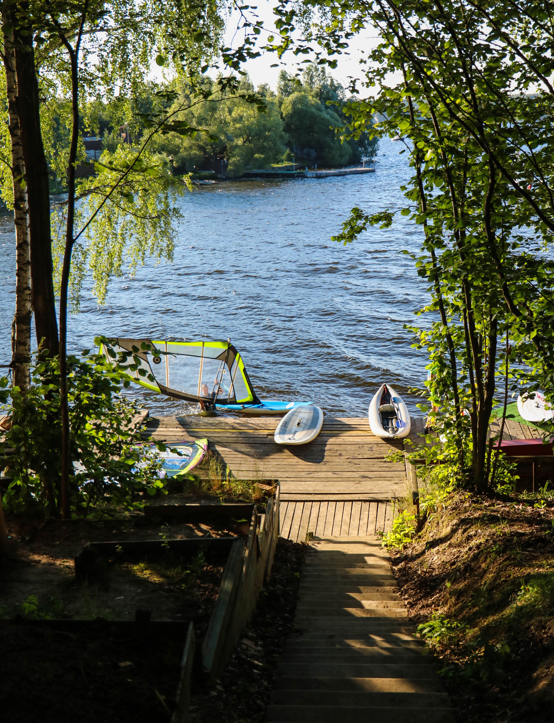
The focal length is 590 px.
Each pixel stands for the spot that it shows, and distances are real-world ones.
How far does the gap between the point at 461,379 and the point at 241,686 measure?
335cm

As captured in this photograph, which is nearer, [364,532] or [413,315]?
[364,532]

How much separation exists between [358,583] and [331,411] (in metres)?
10.0

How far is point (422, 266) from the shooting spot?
14.4 ft

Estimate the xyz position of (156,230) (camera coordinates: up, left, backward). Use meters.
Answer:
(2.57, 2.36, -11.61)

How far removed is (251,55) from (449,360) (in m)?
2.92

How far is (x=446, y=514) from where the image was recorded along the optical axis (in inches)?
203

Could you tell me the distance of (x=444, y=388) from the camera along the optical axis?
5184mm

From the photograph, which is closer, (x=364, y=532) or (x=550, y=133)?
(x=550, y=133)

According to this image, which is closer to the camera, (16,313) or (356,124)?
(356,124)

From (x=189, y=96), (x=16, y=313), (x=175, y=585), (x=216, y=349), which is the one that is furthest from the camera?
(x=216, y=349)

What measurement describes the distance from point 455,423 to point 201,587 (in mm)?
2719

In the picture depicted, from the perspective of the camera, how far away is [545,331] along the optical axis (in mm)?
3430

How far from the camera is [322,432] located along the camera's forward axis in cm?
1116

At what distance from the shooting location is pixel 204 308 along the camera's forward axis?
2348 centimetres

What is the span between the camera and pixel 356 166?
60.3 m

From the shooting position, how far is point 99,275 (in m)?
11.0

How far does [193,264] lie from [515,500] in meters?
26.4

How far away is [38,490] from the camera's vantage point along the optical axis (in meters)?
4.85

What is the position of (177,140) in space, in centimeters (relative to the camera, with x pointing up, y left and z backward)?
(1213, 546, -3253)

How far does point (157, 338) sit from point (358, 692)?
702 inches

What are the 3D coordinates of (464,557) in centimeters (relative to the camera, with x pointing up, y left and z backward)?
(-141, -136, -428)

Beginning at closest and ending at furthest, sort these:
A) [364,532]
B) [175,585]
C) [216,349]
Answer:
[175,585]
[364,532]
[216,349]
